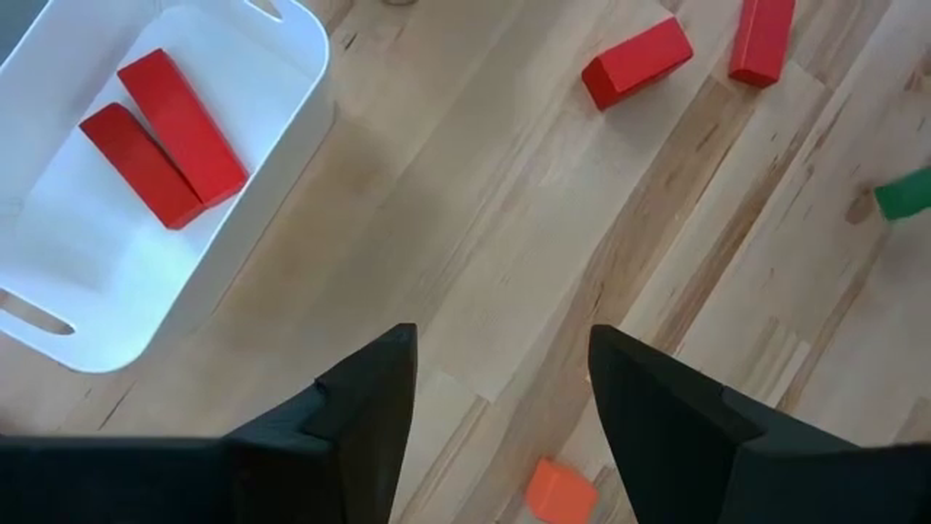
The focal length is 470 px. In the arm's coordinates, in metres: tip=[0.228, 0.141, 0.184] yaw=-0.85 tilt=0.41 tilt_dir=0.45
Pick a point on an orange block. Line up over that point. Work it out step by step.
Orange block: at (560, 489)
Where the gripper would land: (451, 311)
Gap right in the image ≈ 0.065 m
Gap up in the image ≈ -0.109 m
Image right, in the arm's axes = (cos(yaw), sin(yaw)) = (cos(-0.85), sin(-0.85)) = (0.660, -0.751)
Image up, in the arm's axes = (-sin(yaw), cos(yaw)) = (0.751, 0.660)
Move = gap right × image right + gap up × image up = 0.065 × (0.660, -0.751) + (-0.109) × (0.751, 0.660) = (-0.039, -0.121) m
Goal = tip + move = (0.228, 0.141) + (-0.039, -0.121) = (0.189, 0.020) m
Distance to move = √((-0.039)² + (-0.121)²) = 0.127 m
Already lined up (within 0.02 m)? 0.127 ≥ 0.02, so no
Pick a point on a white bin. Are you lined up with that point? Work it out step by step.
White bin: at (127, 277)
Where the gripper would land: (451, 311)
Gap right in the image ≈ -0.195 m
Gap up in the image ≈ 0.022 m
Image right, in the arm's axes = (cos(yaw), sin(yaw)) = (cos(-0.85), sin(-0.85)) = (0.660, -0.751)
Image up, in the arm's axes = (-sin(yaw), cos(yaw)) = (0.751, 0.660)
Move = gap right × image right + gap up × image up = -0.195 × (0.660, -0.751) + 0.022 × (0.751, 0.660) = (-0.112, 0.161) m
Goal = tip + move = (0.228, 0.141) + (-0.112, 0.161) = (0.116, 0.302) m
Distance to move = √((-0.112)² + 0.161²) = 0.196 m
Lined up (within 0.02 m)? 0.196 ≥ 0.02, so no
